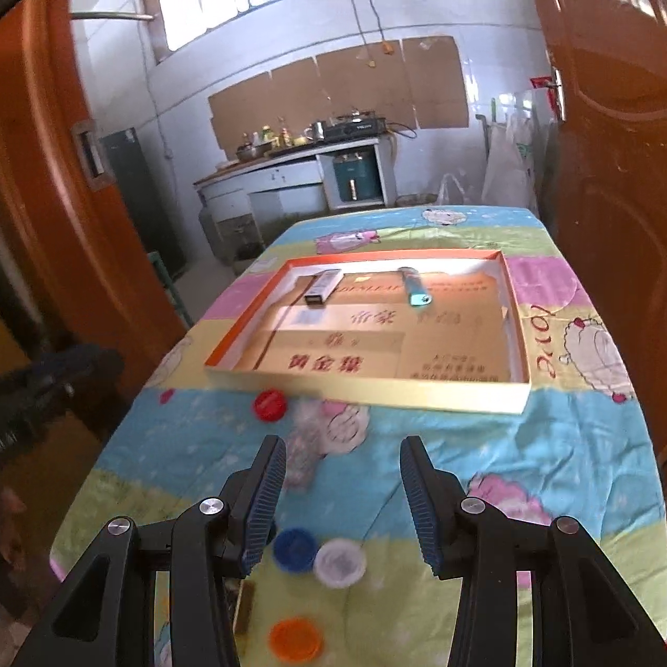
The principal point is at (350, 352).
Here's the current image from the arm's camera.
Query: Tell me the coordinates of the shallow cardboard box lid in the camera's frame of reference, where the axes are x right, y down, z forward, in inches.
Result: (0.8, 1.0, 10.0)
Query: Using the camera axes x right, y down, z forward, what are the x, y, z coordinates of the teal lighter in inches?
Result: (3.1, -3.2, 13.9)
